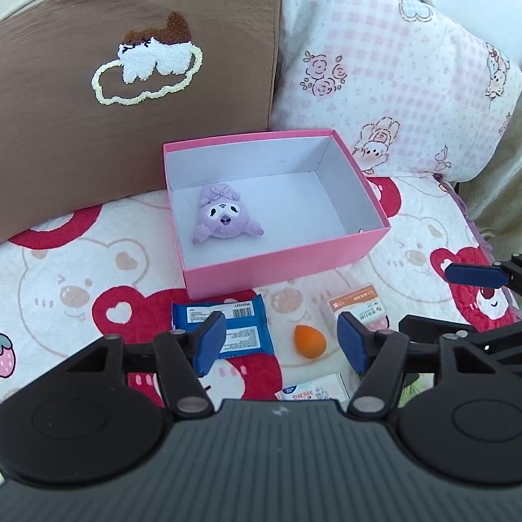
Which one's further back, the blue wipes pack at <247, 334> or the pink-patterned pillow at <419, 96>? The pink-patterned pillow
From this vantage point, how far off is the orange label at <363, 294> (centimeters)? 43.2 cm
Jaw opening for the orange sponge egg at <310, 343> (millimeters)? 42 mm
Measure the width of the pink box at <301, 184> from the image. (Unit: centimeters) 31.2 cm
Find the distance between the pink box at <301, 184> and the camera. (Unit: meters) 0.546 m
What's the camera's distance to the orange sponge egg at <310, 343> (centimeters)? 38.2 cm
